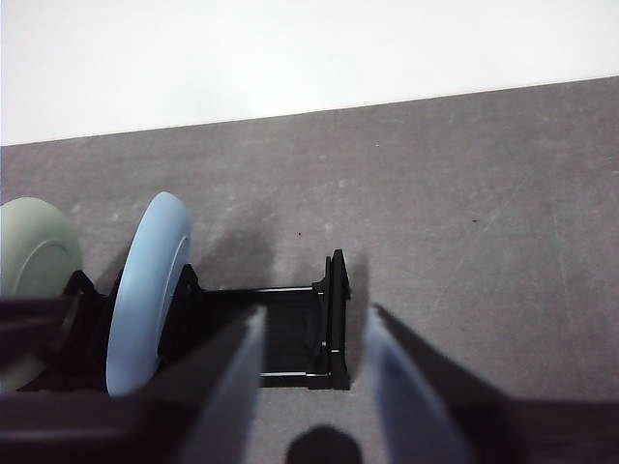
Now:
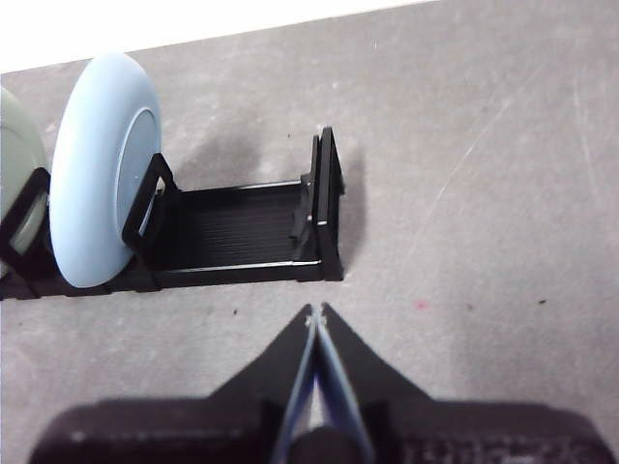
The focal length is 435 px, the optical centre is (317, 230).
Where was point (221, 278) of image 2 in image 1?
hidden
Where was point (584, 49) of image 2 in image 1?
[564, 164]
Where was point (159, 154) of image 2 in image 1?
[188, 265]
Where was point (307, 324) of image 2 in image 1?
on the gripper
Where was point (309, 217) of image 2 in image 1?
[324, 343]
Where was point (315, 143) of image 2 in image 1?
[328, 264]
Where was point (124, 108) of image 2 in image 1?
[169, 253]
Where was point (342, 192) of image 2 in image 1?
[348, 298]
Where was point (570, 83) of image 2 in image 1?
[550, 199]
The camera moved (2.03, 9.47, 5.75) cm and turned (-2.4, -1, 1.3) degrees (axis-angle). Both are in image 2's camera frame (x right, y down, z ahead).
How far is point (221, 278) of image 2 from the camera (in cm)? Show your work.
Same point in image 1: hidden, so can't triangulate
Depth by eye ~ 39.7 cm
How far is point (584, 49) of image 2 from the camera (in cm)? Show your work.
Same point in image 1: (564, 164)
Lens distortion: small
Corrected for the turn = (564, 164) rotated by (2.4, 1, -1.3) degrees = (574, 139)
Shift in y = 139 - 49 = 90 px
Pixels from centre = 139 - 230 = -91 px
Depth = (focal length * move down - pixels from centre * move ahead) / shift = (435 * 9.47 - (-91) * 5.75) / 90 = (4119.45 - (-523.25)) / 90 = 4642.7 / 90 = 51.6 cm
